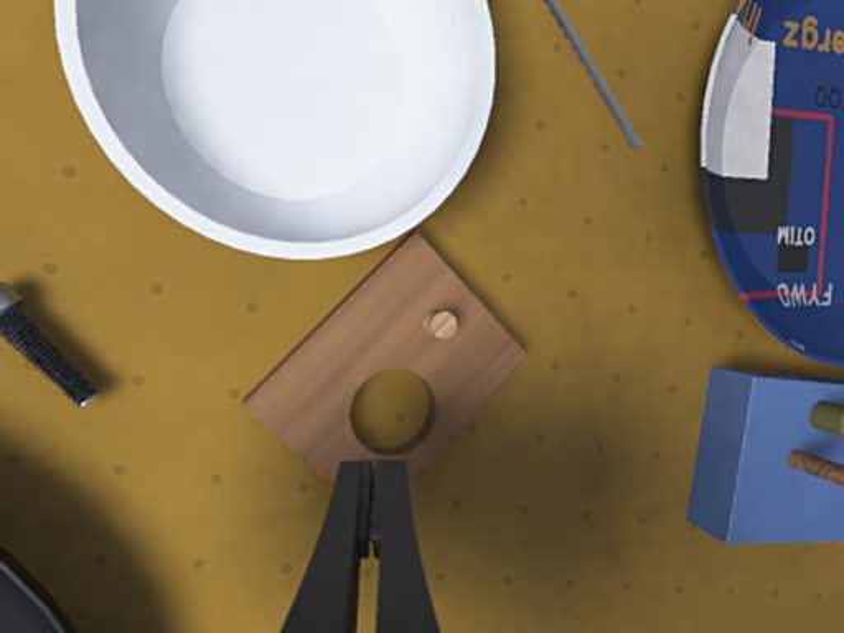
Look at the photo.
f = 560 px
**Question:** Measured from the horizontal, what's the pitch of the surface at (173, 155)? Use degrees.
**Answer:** Roughly 51°

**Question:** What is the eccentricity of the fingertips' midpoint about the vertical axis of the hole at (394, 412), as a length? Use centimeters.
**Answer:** Roughly 1.6 cm

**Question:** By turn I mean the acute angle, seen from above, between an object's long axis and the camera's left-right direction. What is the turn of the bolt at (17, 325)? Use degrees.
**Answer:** Roughly 52°

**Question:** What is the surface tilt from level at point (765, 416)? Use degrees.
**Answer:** Roughly 0°

